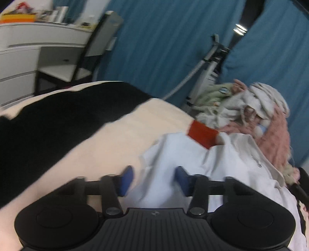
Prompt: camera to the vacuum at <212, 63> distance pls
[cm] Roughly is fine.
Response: 91 cm

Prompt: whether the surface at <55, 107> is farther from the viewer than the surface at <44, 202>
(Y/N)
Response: Y

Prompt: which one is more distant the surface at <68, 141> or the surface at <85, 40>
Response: the surface at <85, 40>

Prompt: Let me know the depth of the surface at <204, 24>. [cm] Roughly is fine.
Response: 98 cm

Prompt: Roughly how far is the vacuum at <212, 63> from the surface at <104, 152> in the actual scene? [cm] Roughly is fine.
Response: 105 cm

